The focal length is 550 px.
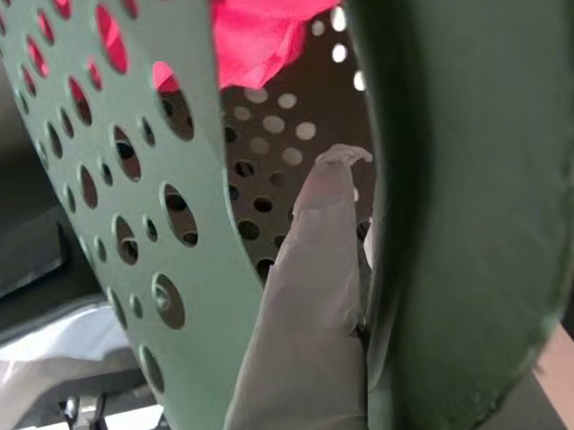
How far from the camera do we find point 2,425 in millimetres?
368

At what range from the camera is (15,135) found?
1.793 feet

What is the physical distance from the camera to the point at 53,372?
335 millimetres

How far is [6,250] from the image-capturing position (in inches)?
12.36

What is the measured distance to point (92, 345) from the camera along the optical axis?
0.326 meters

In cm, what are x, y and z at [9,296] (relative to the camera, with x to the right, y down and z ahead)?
(-14.8, 4.4, 30.0)

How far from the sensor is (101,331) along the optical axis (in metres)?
0.317

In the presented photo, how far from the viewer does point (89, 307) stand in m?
0.294

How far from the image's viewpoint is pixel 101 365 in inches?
13.80

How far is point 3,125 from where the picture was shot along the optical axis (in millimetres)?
534
